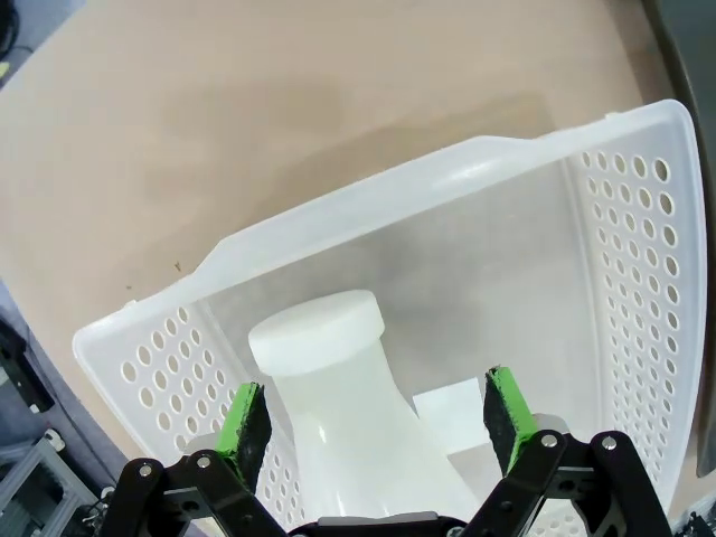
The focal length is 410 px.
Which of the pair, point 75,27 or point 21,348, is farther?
point 21,348

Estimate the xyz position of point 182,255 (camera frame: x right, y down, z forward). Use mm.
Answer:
(-81, -9, 177)

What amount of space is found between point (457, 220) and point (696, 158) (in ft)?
0.33

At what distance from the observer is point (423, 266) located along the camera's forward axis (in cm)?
17.6

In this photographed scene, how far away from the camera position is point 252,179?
0.16 m

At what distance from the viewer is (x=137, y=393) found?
0.13m

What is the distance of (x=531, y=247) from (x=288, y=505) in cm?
17.5

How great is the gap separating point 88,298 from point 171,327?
75 mm

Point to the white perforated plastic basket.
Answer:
(449, 163)

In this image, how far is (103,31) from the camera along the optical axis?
0.452 feet

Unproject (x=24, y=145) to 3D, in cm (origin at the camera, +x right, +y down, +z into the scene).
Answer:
(-17.8, -6.9, 15.6)

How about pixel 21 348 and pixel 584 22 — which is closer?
pixel 584 22

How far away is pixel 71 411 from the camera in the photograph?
4.354 ft

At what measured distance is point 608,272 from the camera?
165 mm

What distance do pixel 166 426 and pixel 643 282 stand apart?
19.8cm

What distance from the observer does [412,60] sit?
0.483 feet

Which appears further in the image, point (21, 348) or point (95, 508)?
point (95, 508)

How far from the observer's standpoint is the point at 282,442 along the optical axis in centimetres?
20.1
